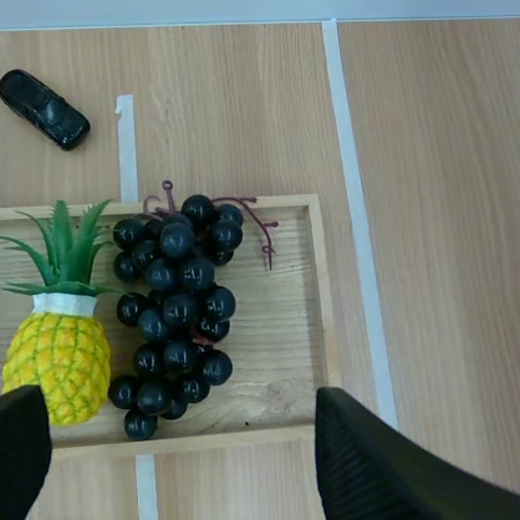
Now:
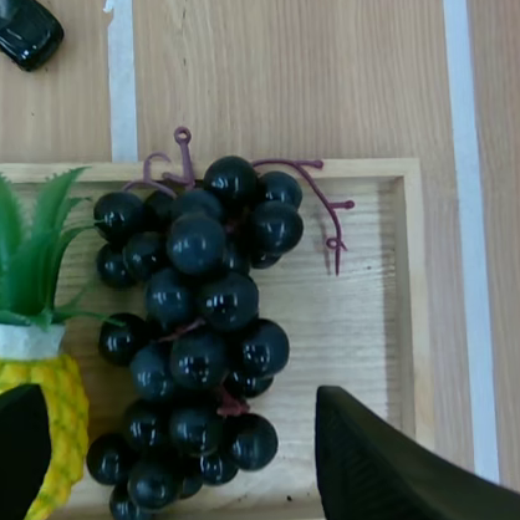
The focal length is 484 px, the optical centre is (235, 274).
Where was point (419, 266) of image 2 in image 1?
[322, 261]
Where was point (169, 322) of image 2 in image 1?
[162, 291]
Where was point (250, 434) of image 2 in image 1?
[214, 360]
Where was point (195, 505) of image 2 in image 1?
[183, 430]
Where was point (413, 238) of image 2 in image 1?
[317, 243]
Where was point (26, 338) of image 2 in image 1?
[75, 302]
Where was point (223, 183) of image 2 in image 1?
[192, 210]
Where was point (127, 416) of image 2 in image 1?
[135, 358]
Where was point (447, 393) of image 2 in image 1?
[353, 351]
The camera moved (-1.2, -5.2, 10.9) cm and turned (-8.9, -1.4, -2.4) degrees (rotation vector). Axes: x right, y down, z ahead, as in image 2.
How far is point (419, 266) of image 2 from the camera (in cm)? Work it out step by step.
Match in image 1: (322, 261)
Lens distortion: small
Without the rotation = (322, 261) rotated by (8.9, 1.4, 2.4) degrees = (338, 189)
Parallax in x = 338 - 419 = -81 px
Pixels from centre = 338 - 235 = 103 px
Depth = (focal length × move right - pixels from centre × move ahead) / parallax = (484 × (-1.2) - 103 × 10.9) / (-81) = (-580.8 - 1122.7) / (-81) = -1703.5 / (-81) = 21.0 cm
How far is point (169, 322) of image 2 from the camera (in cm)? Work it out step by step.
Match in image 1: (162, 291)
Lens distortion: small
Without the rotation = (162, 291) rotated by (8.9, 1.4, 2.4) degrees = (175, 213)
Parallax in y = 213 - 322 = -109 px
Pixels from centre = 213 - 274 = -61 px
Depth = (focal length × move down - pixels from centre × move ahead) / parallax = (484 × (-5.2) - (-61) × 10.9) / (-109) = (-2516.8 - (-664.9)) / (-109) = -1851.9 / (-109) = 17.0 cm
